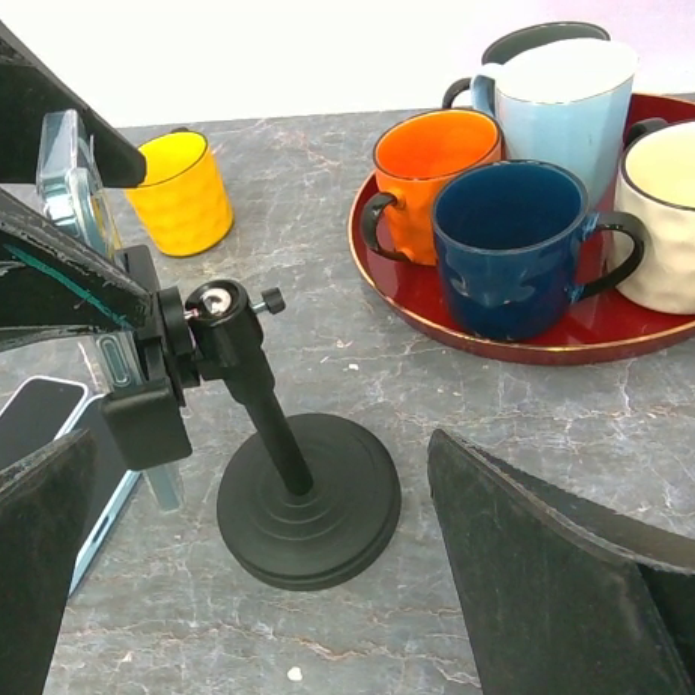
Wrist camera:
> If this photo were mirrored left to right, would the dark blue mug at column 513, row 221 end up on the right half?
No.
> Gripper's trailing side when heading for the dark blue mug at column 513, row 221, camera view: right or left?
Left.
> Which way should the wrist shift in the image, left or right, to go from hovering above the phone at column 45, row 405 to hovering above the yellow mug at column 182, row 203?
Right.
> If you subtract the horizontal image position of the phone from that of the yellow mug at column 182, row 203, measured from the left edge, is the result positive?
Yes.
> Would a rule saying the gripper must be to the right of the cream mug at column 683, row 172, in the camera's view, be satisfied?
No.
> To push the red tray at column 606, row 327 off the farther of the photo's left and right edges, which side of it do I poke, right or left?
Right.
